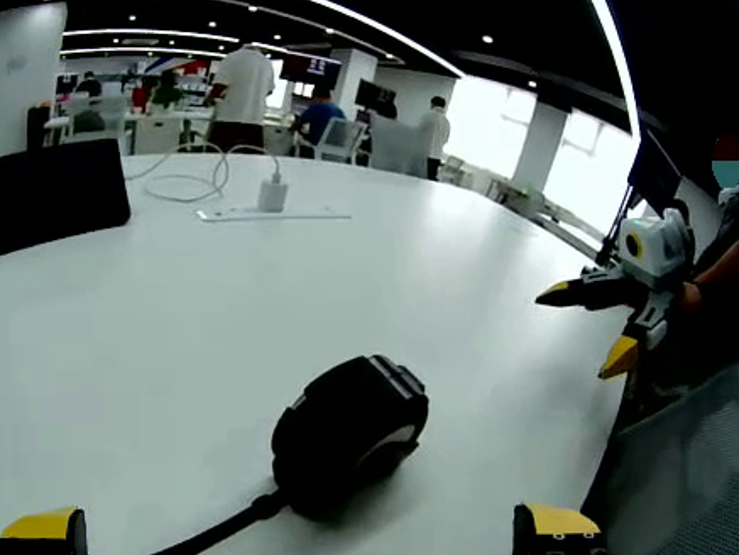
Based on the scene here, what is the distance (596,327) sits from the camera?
25.86 inches

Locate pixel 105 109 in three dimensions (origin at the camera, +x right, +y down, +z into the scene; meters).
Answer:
(-1.935, -1.435, 2.023)

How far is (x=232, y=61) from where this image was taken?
2.60 m

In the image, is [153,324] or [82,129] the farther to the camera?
[82,129]

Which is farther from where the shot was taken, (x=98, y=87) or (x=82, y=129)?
(x=98, y=87)

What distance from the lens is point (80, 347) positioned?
8.47 inches

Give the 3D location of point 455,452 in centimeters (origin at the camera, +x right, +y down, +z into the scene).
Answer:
(7.1, 13.1, 24.9)

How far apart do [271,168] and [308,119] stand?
275.8 centimetres

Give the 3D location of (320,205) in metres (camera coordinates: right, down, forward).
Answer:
(-0.099, -0.152, 0.739)

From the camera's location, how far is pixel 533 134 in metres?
5.33

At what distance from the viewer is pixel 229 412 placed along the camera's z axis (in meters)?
0.22

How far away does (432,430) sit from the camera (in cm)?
26.3

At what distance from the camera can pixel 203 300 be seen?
325 millimetres

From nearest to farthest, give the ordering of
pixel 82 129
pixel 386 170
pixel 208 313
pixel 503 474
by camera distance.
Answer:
1. pixel 503 474
2. pixel 208 313
3. pixel 386 170
4. pixel 82 129

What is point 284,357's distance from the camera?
0.29m

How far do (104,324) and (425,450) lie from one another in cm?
28.8

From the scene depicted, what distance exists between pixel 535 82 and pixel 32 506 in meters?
6.86

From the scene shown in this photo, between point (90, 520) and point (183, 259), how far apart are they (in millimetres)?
319

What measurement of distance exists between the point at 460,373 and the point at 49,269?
1.531 feet

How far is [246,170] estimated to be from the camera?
2.892 ft

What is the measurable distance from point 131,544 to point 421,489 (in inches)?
7.27

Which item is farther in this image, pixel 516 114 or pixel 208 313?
pixel 516 114

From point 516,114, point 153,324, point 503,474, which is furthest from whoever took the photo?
point 516,114
